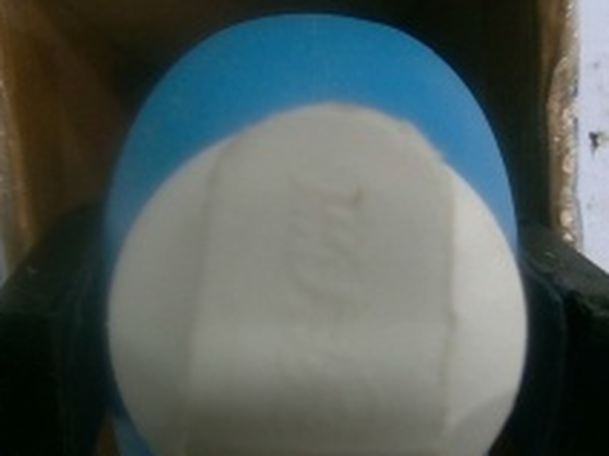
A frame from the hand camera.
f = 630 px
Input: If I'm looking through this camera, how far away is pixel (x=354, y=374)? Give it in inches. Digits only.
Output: 2.6
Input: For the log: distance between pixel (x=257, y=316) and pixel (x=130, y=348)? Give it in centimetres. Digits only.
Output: 1.5
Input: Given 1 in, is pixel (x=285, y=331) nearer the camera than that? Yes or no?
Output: No
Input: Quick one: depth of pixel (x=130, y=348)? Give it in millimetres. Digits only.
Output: 67
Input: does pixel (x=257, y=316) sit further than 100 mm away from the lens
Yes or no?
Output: No
